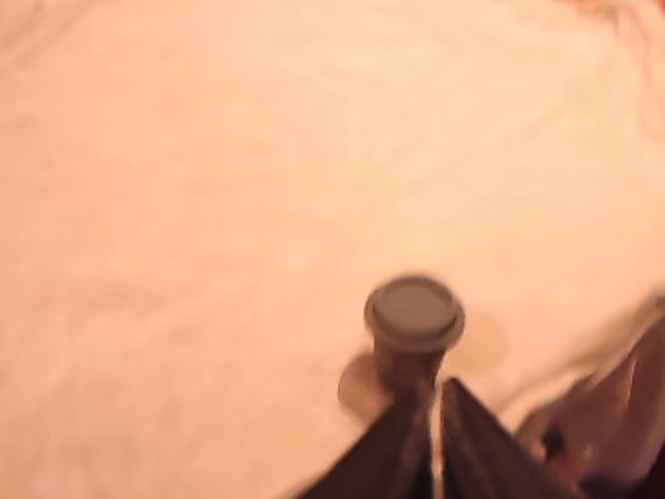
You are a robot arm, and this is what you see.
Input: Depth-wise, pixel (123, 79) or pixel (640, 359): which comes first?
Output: pixel (640, 359)
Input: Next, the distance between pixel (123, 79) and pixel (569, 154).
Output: 246 mm
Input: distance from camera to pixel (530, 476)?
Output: 94 mm
